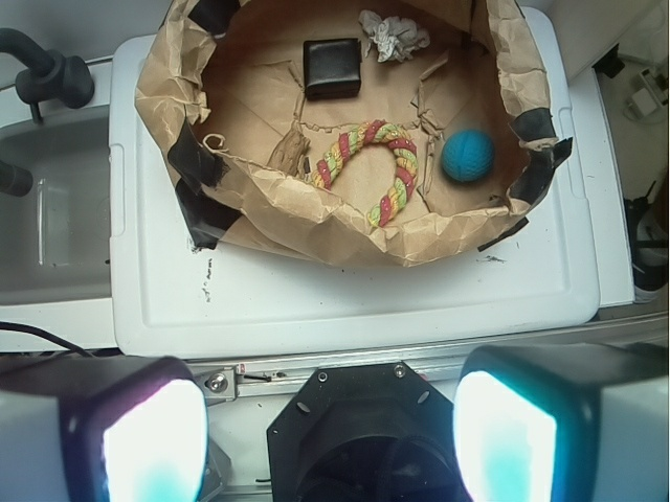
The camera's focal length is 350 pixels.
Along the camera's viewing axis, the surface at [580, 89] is 13 in out.
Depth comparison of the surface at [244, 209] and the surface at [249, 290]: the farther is the surface at [249, 290].
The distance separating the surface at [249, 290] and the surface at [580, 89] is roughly 15 in.
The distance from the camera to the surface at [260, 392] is 12 in.
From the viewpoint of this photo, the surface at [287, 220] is 8 in away.
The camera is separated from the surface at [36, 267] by 13 in.
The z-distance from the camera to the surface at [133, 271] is 12 in.
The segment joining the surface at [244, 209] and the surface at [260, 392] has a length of 7 in.
